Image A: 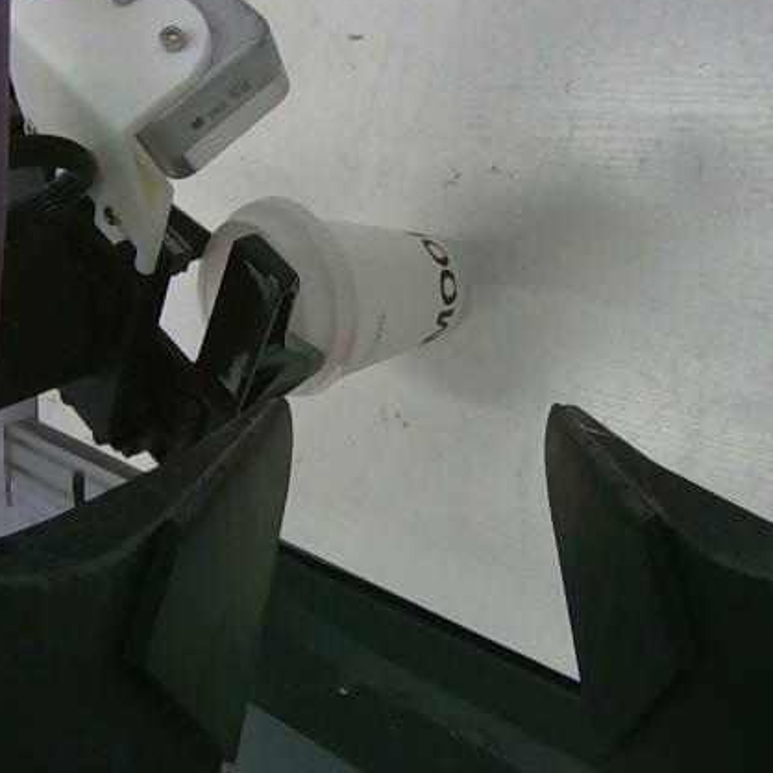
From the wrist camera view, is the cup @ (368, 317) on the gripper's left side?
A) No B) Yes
B

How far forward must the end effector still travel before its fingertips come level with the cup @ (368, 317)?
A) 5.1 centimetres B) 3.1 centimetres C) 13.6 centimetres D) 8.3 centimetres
C

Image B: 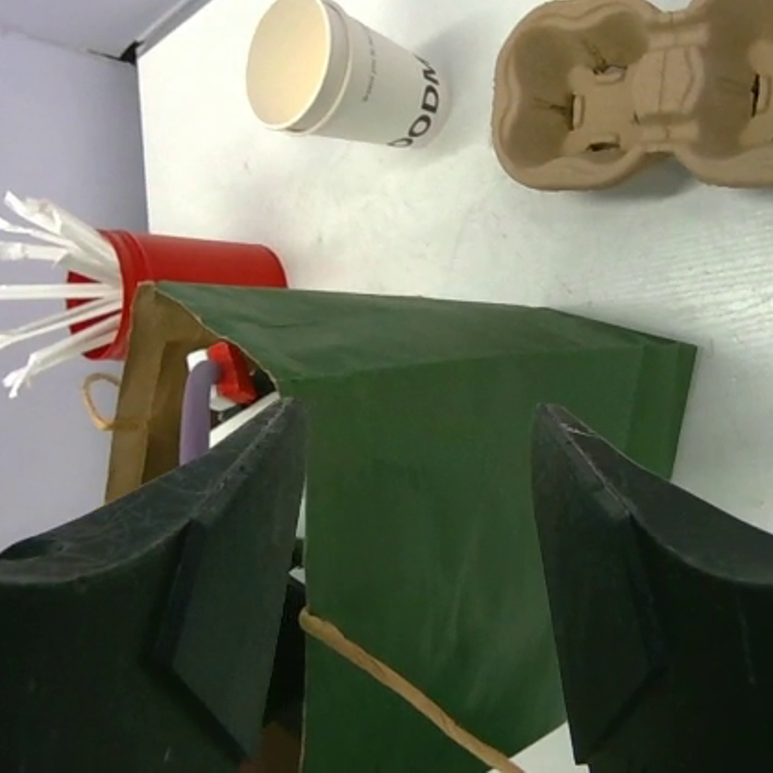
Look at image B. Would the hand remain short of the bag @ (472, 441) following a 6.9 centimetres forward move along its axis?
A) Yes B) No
B

